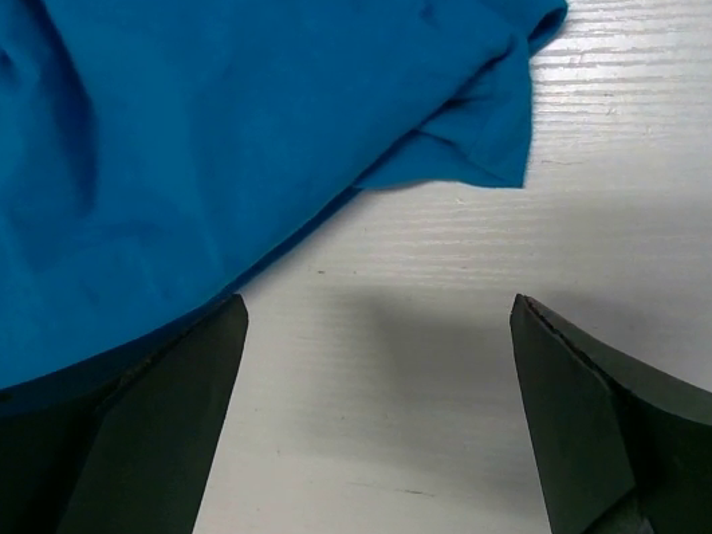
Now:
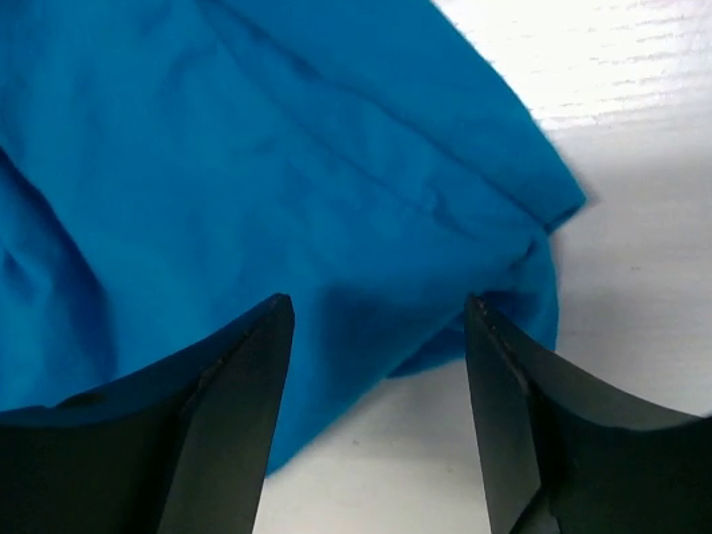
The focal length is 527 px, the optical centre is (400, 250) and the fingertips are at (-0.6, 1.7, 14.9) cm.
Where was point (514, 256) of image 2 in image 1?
[493, 52]
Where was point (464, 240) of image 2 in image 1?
[445, 41]
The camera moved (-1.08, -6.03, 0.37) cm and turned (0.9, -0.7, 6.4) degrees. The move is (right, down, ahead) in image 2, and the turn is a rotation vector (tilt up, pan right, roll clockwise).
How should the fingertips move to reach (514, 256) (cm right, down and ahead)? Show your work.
Same point in image 1: (493, 52)
Lens distortion: small
Corrected for the turn = (493, 52) rotated by (-0.9, 0.7, -6.4) degrees = (477, 52)
Shift in y = 52 - 256 = -204 px
Pixels from centre = 52 - 250 = -198 px
Depth = (focal length * move down - pixels from centre * move ahead) / shift = (527 * (-6.03) - (-198) * 0.37) / (-204) = (-3177.81 - (-73.26)) / (-204) = -3104.55 / (-204) = 15.2 cm
Right of the camera = (x - centre x) * depth / focal length = (514 - 400) * 15.2 / 527 = 3.3 cm
Down from the camera = (y - centre y) * depth / focal length = (256 - 250) * 15.2 / 527 = 0.2 cm
From the fingertips = (right, down, depth) - fingertips = (3.3, 0.2, 15.2) - (-0.6, 1.7, 14.9) = (3.9, -1.5, 0.3) cm
Between the fingers? maybe
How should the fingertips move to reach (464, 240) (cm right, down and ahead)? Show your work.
Same point in image 1: (445, 41)
Lens distortion: small
Corrected for the turn = (445, 41) rotated by (-0.9, 0.7, -6.4) degrees = (428, 46)
Shift in y = 46 - 240 = -194 px
Pixels from centre = 46 - 250 = -204 px
Depth = (focal length * move down - pixels from centre * move ahead) / shift = (527 * (-6.03) - (-204) * 0.37) / (-194) = (-3177.81 - (-75.48)) / (-194) = -3102.33 / (-194) = 16.0 cm
Right of the camera = (x - centre x) * depth / focal length = (464 - 400) * 16.0 / 527 = 1.9 cm
Down from the camera = (y - centre y) * depth / focal length = (240 - 250) * 16.0 / 527 = -0.3 cm
From the fingertips = (right, down, depth) - fingertips = (1.9, -0.3, 16.0) - (-0.6, 1.7, 14.9) = (2.5, -2.0, 1.1) cm
Between the fingers? no
